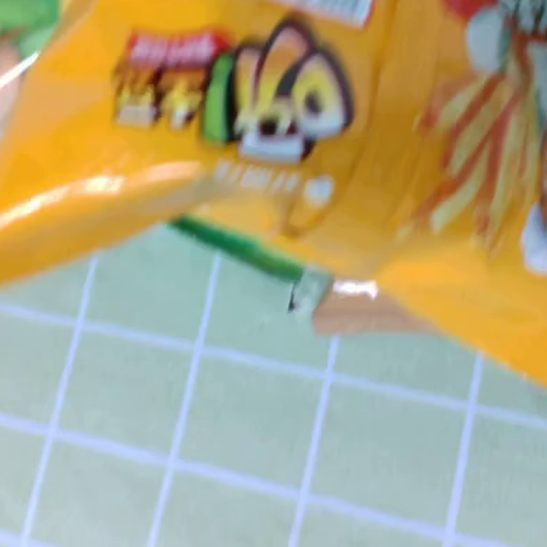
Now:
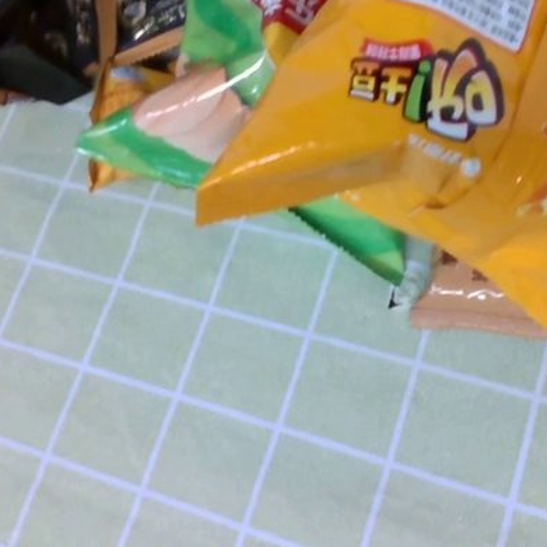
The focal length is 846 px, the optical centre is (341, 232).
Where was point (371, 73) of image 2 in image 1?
[146, 82]
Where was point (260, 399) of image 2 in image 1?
[149, 430]
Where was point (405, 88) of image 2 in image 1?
[198, 99]
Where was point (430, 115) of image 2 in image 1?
[242, 132]
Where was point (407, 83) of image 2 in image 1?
[201, 91]
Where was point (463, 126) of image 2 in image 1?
[296, 141]
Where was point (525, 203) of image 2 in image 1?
[407, 221]
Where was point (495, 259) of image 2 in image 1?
[388, 278]
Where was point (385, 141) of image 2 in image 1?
[179, 179]
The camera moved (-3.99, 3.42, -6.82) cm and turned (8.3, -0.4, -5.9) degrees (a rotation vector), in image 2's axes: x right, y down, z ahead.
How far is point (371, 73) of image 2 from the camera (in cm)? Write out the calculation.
In image 1: (146, 82)
Lens distortion: small
With the camera's turn undone = (146, 82) rotated by (-8.3, 0.4, 5.9) degrees = (165, 188)
Shift in x = 165 - 371 = -206 px
Pixels from centre = 165 - 341 = -176 px
Depth = (focal length × move right - pixels from centre × move ahead) / shift = (846 × (-3.99) - (-176) × (-6.82)) / (-206) = (-3375.54 - 1200.32) / (-206) = -4575.86 / (-206) = 22.2 cm
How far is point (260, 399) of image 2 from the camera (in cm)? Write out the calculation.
In image 1: (149, 430)
Lens distortion: small
With the camera's turn undone = (149, 430) rotated by (-8.3, 0.4, 5.9) degrees = (120, 542)
Shift in y = 542 - 399 = 143 px
Pixels from centre = 542 - 232 = 310 px
Depth = (focal length × move down - pixels from centre × move ahead) / shift = (846 × 3.42 - 310 × (-6.82)) / 143 = (2893.32 - (-2114.2)) / 143 = 5007.52 / 143 = 35.0 cm
